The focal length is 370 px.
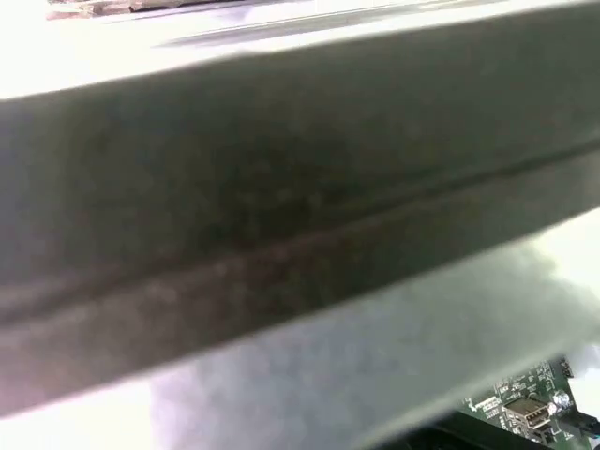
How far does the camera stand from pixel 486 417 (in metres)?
0.182

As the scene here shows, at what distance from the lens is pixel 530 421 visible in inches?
6.78

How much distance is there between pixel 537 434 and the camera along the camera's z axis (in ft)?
0.600

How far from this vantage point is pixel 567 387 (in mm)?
195

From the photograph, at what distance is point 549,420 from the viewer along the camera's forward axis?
0.570 feet
